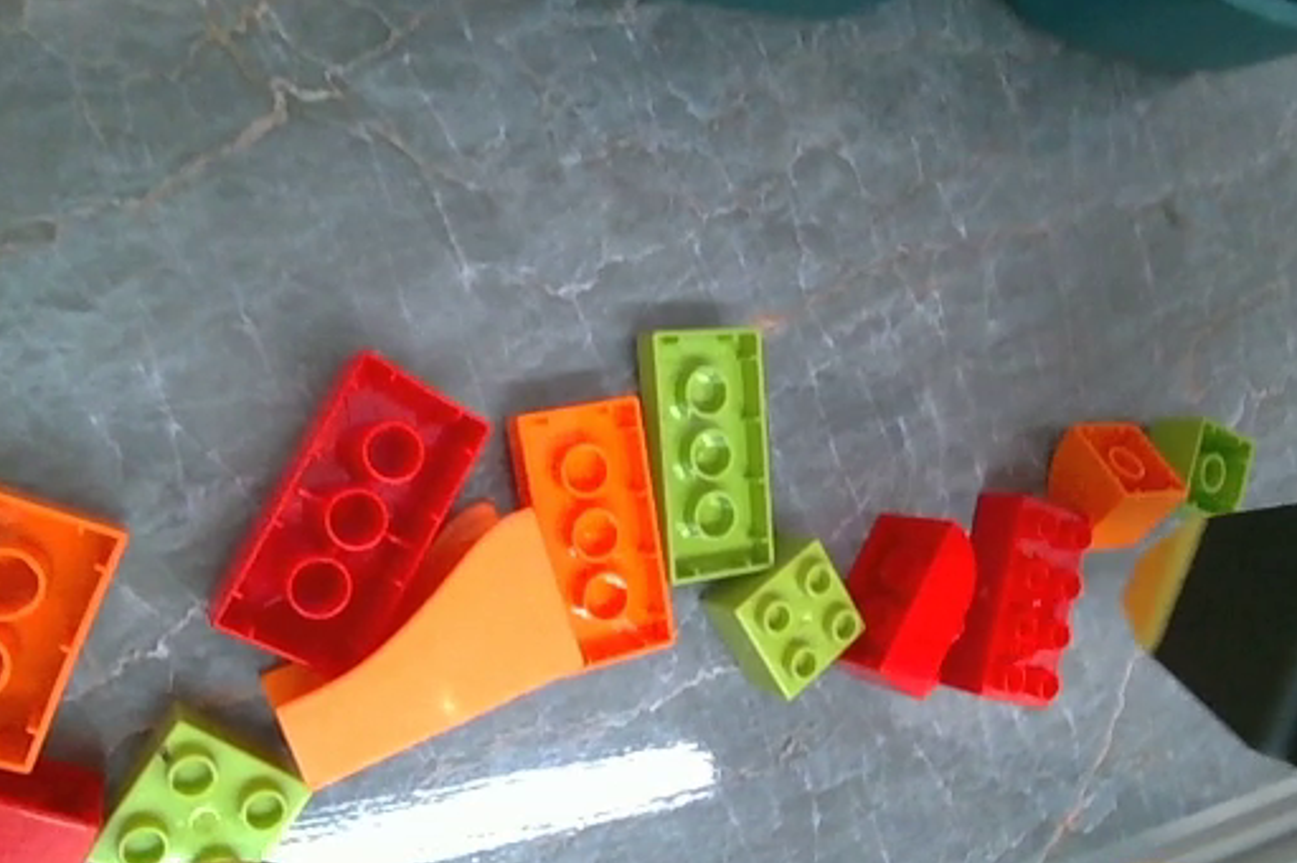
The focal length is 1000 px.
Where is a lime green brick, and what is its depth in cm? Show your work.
Pixel: (206, 803)
Endpoints: (134, 782), (268, 854)
Span in pixels = √((268 - 134)² + (854 - 782)²) = 152 px
True span ≈ 3.1 cm
Distance from the camera = focal length × true span / span in pixels = 1000 × 3.1 / 152 = 20.4 cm
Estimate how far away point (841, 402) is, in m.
0.292
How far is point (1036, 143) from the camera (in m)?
0.320
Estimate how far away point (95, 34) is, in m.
0.196
